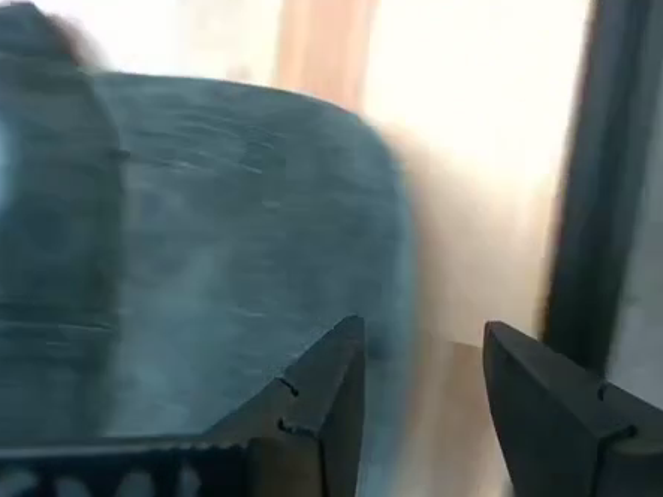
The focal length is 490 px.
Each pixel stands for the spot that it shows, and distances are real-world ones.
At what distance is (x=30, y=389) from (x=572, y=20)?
195mm

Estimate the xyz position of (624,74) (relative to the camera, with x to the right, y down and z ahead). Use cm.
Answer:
(8.4, -5.0, 13.1)

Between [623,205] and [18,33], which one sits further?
[18,33]

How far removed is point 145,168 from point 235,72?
1.83 inches

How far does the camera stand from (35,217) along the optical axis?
15.5 centimetres

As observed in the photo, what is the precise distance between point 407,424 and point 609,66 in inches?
4.83

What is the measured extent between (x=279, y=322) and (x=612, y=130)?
0.371 feet

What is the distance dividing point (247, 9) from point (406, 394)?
142 millimetres

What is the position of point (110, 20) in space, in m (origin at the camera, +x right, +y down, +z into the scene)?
(-0.083, -0.087, 0.195)

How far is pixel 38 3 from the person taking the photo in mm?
204

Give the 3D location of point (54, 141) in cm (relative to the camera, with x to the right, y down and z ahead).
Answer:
(-8.5, -3.3, 16.1)

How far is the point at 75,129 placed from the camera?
0.16 m

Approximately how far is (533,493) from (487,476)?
0.07 meters

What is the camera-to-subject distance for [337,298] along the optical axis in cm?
14.6

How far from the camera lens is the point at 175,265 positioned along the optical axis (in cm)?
15.7

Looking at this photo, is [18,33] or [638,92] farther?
[18,33]

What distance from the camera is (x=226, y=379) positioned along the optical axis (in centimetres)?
15.0

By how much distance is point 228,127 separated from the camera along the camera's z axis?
15.8 cm

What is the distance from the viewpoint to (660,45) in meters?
0.13

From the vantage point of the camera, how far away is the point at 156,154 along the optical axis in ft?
0.53
